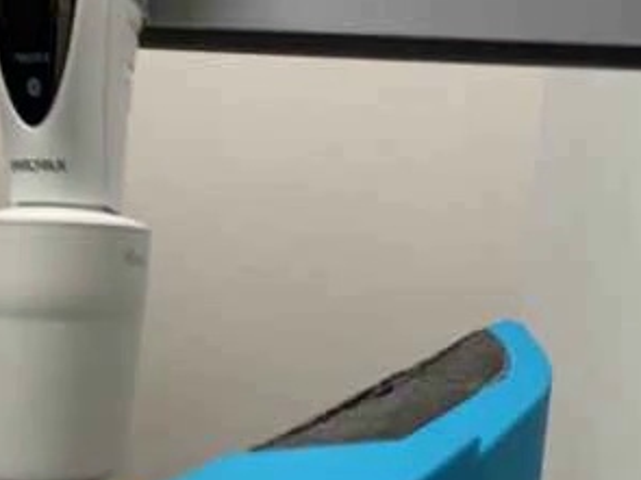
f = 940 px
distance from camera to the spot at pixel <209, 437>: 96.4 cm.
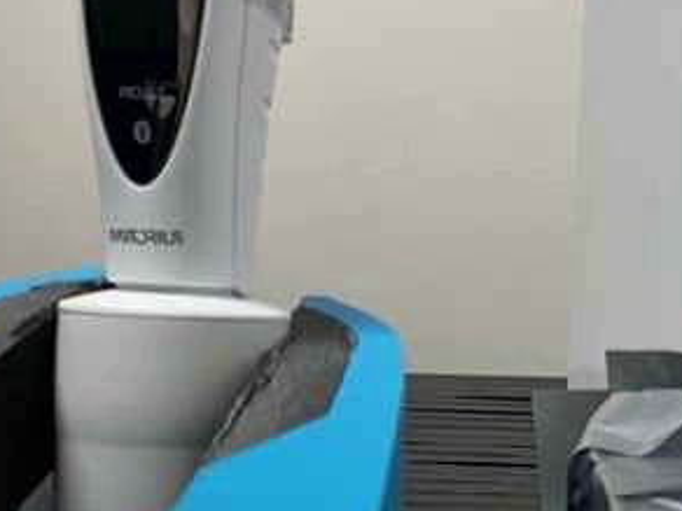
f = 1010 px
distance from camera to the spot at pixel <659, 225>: 41.5 cm.
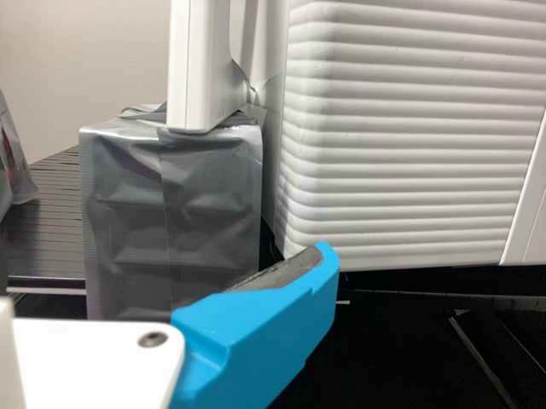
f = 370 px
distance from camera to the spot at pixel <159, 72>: 85.3 cm.
